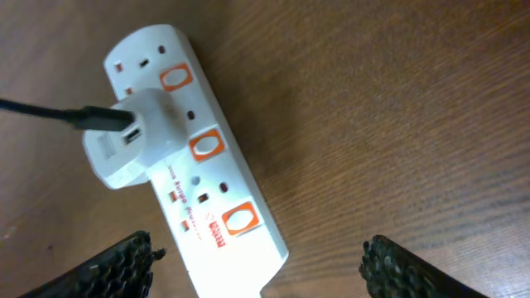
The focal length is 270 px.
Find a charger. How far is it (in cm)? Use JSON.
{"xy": [124, 152], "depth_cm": 16.4}
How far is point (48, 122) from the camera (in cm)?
27.6
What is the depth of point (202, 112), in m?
0.187
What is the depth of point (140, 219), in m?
0.234
